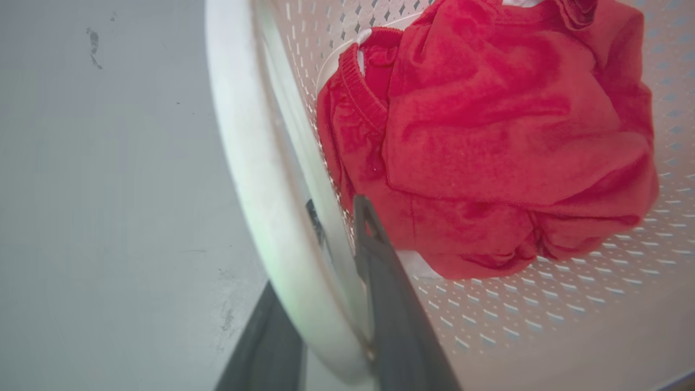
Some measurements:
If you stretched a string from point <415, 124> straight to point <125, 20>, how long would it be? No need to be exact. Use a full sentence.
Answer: Measured point to point, point <415, 124> and point <125, 20> are 35 centimetres apart.
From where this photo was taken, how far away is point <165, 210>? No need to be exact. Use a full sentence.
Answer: Measured from the camera, point <165, 210> is 29 centimetres away.
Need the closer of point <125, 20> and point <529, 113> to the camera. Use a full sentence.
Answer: Checking point <125, 20> against point <529, 113>, the one with less depth is point <529, 113>.
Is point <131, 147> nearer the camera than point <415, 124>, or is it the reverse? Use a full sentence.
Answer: Between point <131, 147> and point <415, 124>, the one that comes first in depth is point <415, 124>.
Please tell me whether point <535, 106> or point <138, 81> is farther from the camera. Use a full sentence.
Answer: Ranking point <535, 106> and point <138, 81> by depth, the farther comes out as point <138, 81>.
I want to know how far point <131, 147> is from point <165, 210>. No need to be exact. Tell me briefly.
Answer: Straight-line distance, point <131, 147> to point <165, 210>: 8 centimetres.
